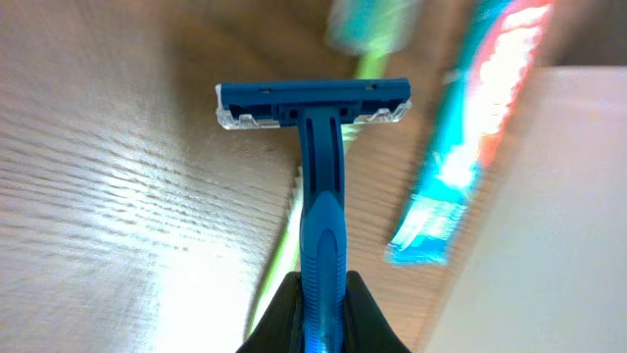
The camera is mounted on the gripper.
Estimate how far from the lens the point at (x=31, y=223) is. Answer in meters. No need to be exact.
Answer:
Approximately 0.11 meters.
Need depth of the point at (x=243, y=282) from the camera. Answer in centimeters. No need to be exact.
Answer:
Approximately 14 centimeters.
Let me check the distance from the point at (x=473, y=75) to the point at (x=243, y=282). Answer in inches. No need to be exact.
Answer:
They're about 5 inches apart.
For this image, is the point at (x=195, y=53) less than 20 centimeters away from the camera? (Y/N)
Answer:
Y
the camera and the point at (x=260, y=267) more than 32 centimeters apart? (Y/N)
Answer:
N
